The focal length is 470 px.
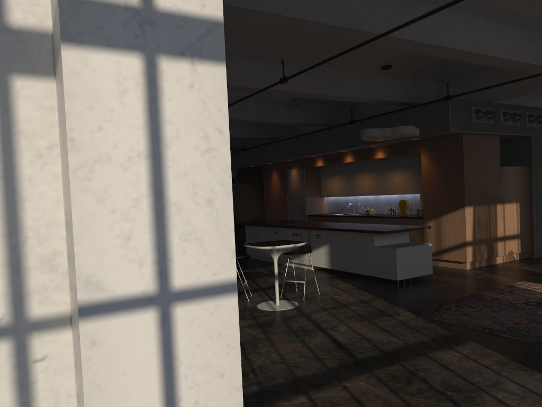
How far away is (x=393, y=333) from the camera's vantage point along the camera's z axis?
542cm

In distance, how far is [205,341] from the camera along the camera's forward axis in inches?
48.8

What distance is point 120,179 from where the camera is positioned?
3.68 ft

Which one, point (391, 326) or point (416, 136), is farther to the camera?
point (416, 136)

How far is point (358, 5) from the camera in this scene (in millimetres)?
5265

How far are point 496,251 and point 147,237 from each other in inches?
388

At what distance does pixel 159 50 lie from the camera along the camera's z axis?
117 cm

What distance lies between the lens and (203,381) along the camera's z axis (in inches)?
48.8

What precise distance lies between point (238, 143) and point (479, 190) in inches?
390

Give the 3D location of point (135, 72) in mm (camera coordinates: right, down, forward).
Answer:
(-378, -341, 1137)

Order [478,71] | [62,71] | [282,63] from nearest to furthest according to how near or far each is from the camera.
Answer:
[62,71] < [282,63] < [478,71]

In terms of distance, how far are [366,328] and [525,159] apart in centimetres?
696

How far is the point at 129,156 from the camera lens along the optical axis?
1.13 metres

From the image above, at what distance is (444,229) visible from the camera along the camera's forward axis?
9.71 metres

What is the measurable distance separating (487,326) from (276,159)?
9.72 m

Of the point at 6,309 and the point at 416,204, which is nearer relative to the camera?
the point at 6,309

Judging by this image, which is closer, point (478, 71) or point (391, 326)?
point (391, 326)

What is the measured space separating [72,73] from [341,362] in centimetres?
406

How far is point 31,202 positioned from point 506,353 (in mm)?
4649

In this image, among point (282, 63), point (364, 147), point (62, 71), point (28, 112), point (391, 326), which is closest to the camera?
point (62, 71)

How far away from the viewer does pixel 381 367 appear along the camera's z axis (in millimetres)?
4395

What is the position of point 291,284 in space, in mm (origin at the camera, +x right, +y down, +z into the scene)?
(9, 1310, 8714)

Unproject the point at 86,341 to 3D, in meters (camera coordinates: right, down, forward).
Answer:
(-0.47, 0.29, 1.08)
